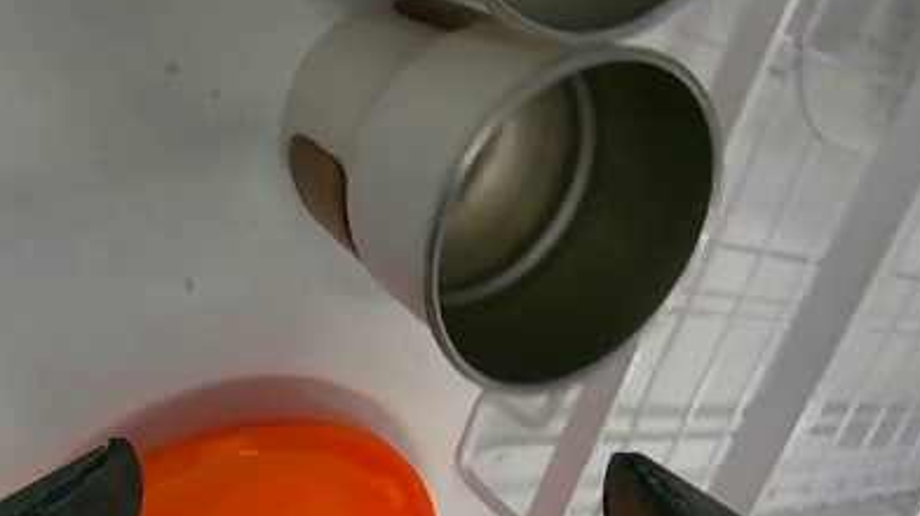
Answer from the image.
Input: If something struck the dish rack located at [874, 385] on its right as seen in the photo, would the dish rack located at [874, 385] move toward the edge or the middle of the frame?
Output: the middle
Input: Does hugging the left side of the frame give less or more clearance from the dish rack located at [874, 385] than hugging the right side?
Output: more
